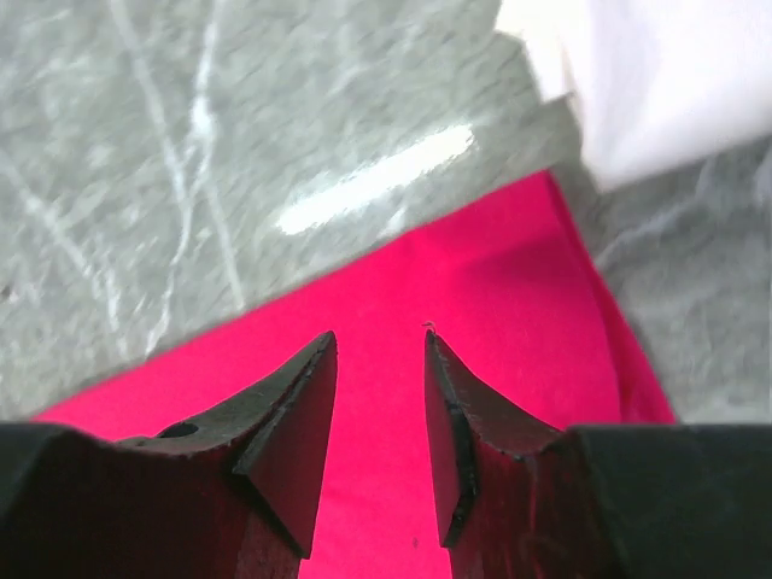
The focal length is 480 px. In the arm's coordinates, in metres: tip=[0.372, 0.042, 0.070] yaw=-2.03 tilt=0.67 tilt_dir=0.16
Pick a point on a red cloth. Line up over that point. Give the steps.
Red cloth: at (504, 282)
Where the gripper would land: (440, 290)
Offset right in the picture ≈ 0.026 m
Offset up in the picture ≈ 0.007 m
Picture right, in the arm's axes = (cos(yaw), sin(yaw)) = (cos(-2.03), sin(-2.03)) = (-0.443, -0.896)
Picture up, in the arm's axes = (-sin(yaw), cos(yaw)) = (0.896, -0.443)
Move = offset right * picture right + offset up * picture up = 0.026 * (-0.443, -0.896) + 0.007 * (0.896, -0.443) = (-0.005, -0.026) m
New position = tip + move = (0.372, 0.042) + (-0.005, -0.026) = (0.367, 0.016) m
Length of the move = sqrt((-0.005)^2 + (-0.026)^2) = 0.026 m
Lined up before moving (within 0.02 m)? 0.026 >= 0.02, so no
